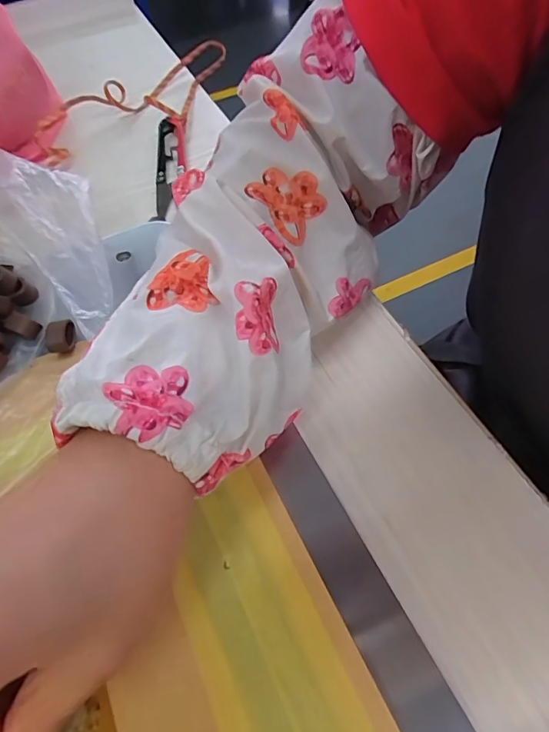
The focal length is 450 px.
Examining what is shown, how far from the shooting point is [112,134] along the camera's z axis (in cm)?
36.4

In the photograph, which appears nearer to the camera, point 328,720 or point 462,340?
point 328,720

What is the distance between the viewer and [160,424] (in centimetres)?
14.1

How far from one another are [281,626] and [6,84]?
0.375m

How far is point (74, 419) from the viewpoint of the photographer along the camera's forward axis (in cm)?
14.5

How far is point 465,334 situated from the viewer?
36.8cm

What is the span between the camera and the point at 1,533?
12.1cm

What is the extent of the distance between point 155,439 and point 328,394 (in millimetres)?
104

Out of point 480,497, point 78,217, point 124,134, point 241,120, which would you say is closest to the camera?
point 480,497

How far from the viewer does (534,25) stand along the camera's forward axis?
0.163 m

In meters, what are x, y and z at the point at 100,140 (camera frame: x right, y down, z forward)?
(-0.136, -0.177, 0.356)

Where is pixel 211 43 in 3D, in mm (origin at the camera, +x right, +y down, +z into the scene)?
(-56, -286, 403)

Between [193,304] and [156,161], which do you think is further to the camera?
[156,161]

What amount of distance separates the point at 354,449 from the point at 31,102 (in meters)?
0.334

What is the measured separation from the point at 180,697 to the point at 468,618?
0.355ft

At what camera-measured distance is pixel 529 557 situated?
0.587 feet

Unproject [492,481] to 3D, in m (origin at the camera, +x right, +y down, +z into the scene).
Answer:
(0.095, 0.050, 0.198)

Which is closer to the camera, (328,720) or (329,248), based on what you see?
(328,720)

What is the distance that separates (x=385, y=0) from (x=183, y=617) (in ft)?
0.830

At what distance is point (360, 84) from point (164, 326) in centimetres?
13.5

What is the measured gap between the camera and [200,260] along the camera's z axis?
0.174 m

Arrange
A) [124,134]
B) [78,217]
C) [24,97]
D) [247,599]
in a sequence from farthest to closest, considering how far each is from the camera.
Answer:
[124,134]
[24,97]
[78,217]
[247,599]

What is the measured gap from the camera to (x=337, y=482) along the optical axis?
0.206 metres
